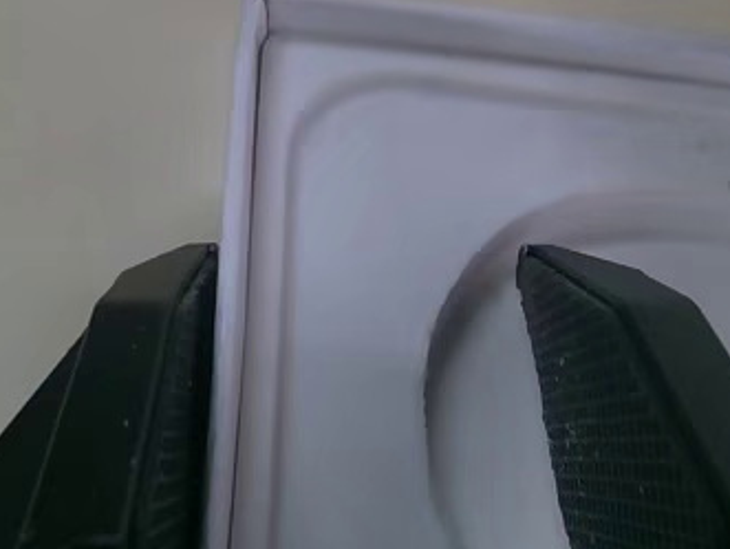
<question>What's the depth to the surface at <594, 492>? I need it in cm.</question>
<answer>8 centimetres.</answer>
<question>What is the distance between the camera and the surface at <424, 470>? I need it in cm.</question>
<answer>9 centimetres.</answer>
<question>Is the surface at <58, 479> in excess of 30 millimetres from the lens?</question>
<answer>Yes.</answer>
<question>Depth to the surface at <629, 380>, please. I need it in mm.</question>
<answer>74 millimetres.</answer>
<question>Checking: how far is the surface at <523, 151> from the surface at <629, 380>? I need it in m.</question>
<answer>0.04 metres.</answer>
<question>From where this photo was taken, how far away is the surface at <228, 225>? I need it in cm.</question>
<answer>9 centimetres.</answer>
